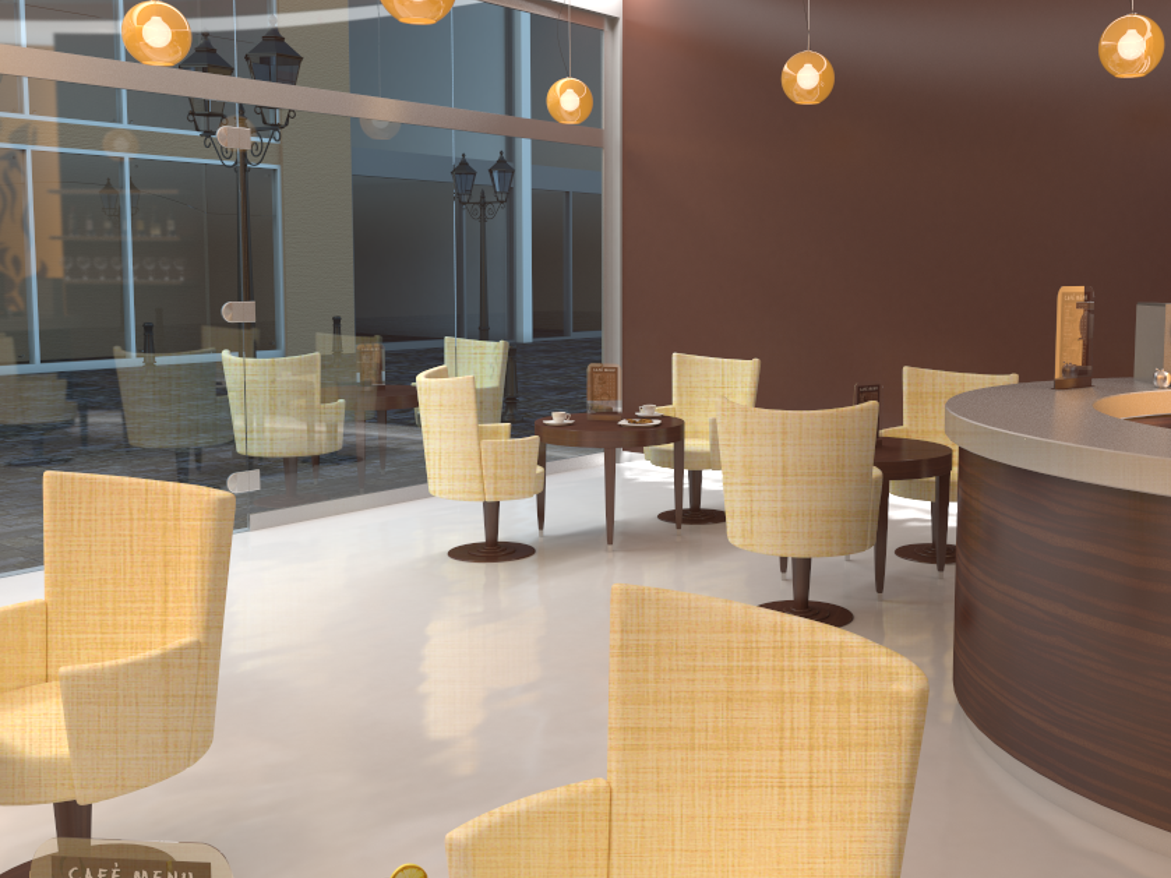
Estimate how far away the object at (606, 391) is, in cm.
723.9
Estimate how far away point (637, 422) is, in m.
7.056
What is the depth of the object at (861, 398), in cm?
622.8
